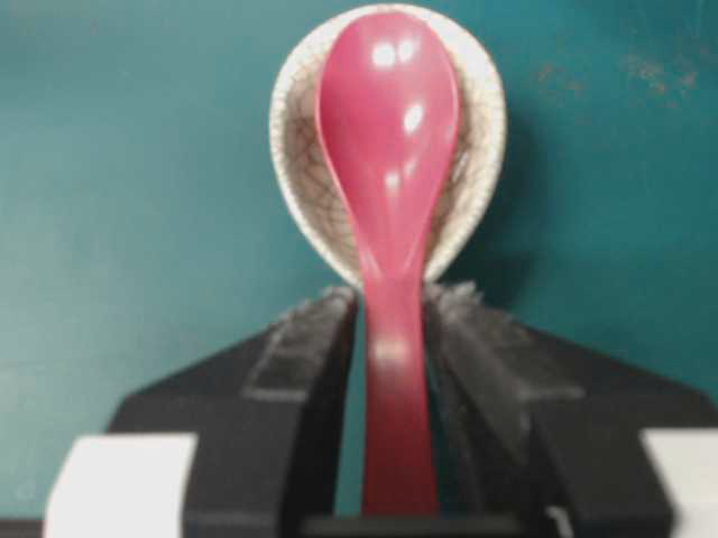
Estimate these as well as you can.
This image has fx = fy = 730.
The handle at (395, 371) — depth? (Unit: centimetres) 17.0 cm
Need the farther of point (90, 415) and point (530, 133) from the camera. point (530, 133)
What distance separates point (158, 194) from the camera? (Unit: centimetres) 21.9 cm
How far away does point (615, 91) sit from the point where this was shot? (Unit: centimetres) 22.8 cm
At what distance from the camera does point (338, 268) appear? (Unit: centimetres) 18.5 cm
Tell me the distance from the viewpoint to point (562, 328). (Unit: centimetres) 19.7 cm
